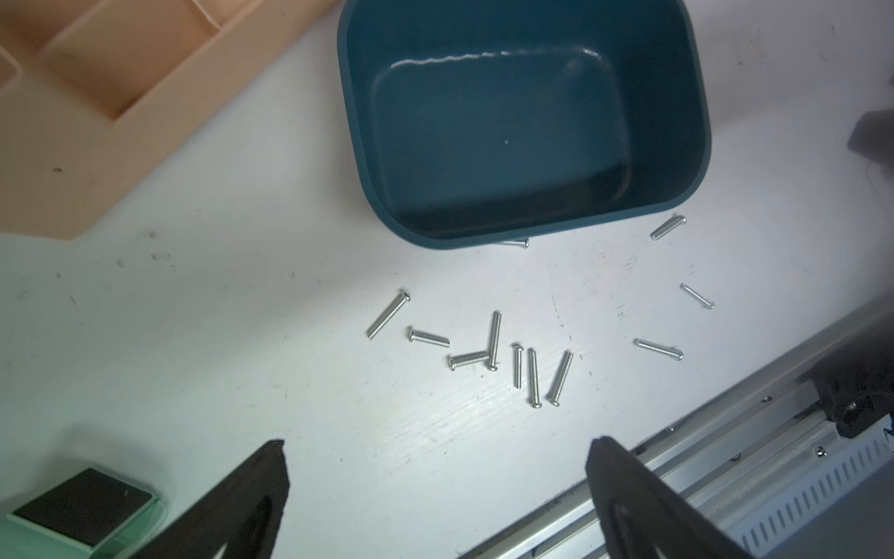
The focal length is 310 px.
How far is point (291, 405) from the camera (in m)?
0.232
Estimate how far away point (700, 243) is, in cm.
29.2
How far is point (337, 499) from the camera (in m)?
0.235
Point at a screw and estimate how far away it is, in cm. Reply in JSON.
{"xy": [402, 297], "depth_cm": 24.5}
